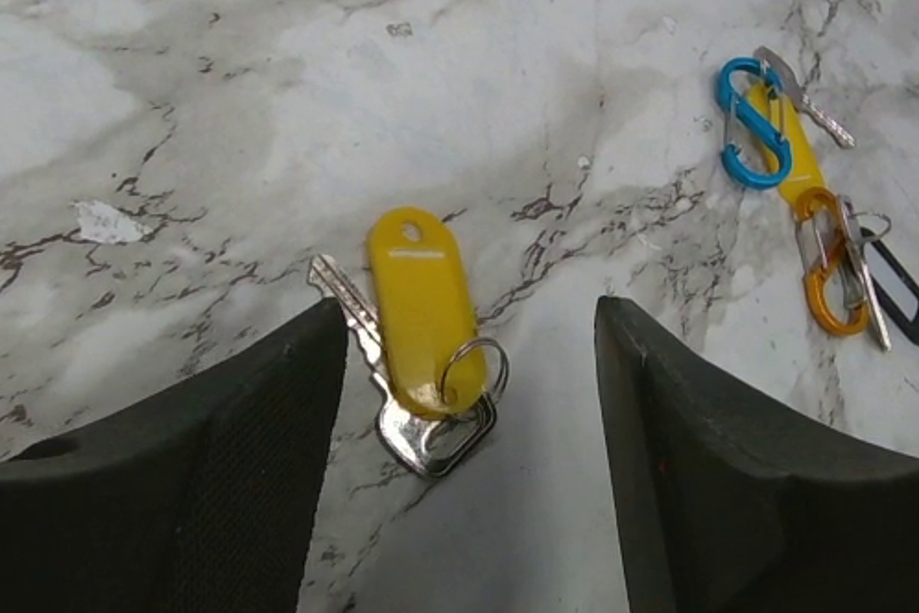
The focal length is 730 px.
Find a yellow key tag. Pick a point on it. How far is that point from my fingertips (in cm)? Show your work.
Where the fingertips would meet: at (469, 314), depth ≈ 14.9 cm
Yellow key tag: at (421, 288), depth ≈ 16.0 cm
Ahead = object depth - fingertip depth = 16.0 - 14.9 = 1.1 cm
Right of the fingertips ≈ -1.1 cm
Down from the fingertips ≈ -0.4 cm
Straight-line distance = sqrt(ahead^2 + right^2 + down^2) = sqrt(1.1^2 + (-1.1)^2 + (-0.4)^2) = 1.6 cm
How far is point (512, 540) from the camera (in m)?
0.152
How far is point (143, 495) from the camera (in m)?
0.063
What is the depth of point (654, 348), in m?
0.110
